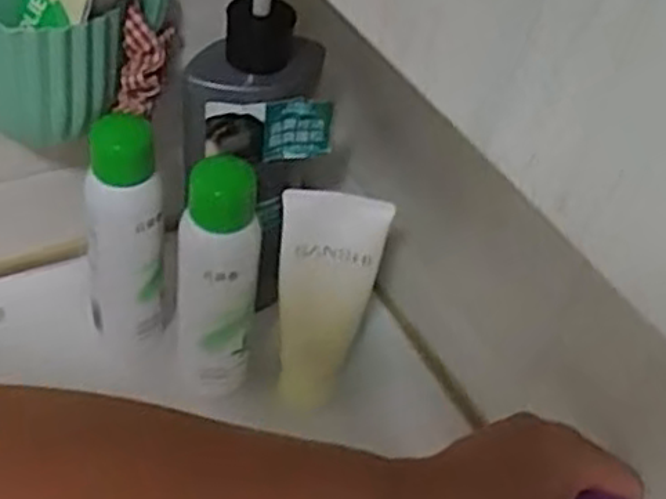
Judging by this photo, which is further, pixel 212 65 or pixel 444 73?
pixel 212 65

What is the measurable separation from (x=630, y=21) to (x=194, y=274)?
1.137 ft

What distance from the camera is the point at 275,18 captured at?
0.480 m

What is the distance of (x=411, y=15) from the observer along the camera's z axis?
238 mm

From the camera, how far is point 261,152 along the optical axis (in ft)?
1.675

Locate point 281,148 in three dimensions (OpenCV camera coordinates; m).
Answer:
(-0.030, -0.058, 0.512)

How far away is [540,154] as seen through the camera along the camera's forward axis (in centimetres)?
20.6

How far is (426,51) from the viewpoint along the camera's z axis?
0.237 m

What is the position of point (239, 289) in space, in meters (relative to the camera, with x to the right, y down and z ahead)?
(-0.052, 0.022, 0.502)

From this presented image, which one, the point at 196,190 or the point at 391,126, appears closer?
the point at 196,190

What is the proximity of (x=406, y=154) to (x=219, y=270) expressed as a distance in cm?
14.4

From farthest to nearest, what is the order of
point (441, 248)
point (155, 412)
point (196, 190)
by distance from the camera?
point (441, 248)
point (196, 190)
point (155, 412)

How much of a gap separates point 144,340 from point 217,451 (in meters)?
0.244

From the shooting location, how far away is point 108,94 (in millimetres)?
505

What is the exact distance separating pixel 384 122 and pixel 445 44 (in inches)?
12.96

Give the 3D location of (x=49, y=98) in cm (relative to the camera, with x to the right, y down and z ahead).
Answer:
(-15.6, -8.3, 48.5)

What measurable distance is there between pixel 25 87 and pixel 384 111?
214 millimetres

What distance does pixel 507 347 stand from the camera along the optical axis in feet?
1.735

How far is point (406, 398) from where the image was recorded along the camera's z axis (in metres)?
0.567

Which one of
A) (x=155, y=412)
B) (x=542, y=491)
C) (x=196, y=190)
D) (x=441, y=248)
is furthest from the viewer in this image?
(x=441, y=248)

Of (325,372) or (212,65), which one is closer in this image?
(212,65)

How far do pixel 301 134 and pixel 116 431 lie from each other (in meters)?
0.229

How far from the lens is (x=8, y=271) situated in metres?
0.606
